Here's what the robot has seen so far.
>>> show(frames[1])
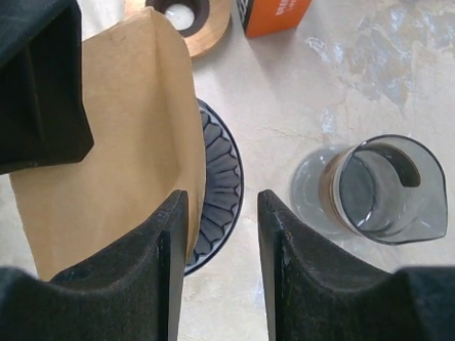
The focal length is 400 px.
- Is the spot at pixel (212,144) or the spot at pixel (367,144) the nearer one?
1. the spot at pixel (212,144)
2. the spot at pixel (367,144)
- 1
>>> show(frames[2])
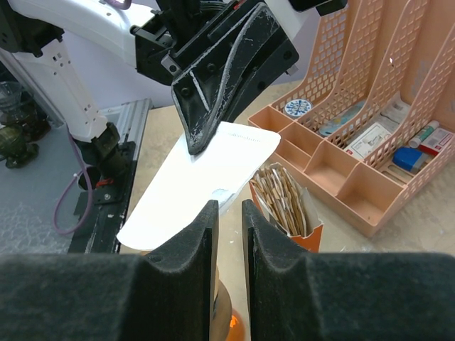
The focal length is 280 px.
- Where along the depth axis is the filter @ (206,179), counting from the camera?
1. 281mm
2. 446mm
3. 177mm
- 3
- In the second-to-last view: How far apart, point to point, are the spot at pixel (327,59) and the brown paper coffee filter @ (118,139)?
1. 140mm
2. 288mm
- 2
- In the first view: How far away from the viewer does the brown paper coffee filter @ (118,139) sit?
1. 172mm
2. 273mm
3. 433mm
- 1
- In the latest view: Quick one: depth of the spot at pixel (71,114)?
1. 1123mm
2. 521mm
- 2
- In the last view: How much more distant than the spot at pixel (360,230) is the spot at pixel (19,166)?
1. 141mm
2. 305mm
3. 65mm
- 2
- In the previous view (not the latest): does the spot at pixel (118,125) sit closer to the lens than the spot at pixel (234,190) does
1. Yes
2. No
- 1
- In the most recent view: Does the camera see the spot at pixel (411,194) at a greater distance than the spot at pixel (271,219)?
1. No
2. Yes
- 2
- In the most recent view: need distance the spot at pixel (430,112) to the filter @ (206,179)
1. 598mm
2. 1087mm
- 1
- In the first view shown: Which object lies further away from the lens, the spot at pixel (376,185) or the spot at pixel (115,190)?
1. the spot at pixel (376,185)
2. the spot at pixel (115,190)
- 1
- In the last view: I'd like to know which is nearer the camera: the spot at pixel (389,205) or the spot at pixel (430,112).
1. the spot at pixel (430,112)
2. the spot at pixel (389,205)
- 2
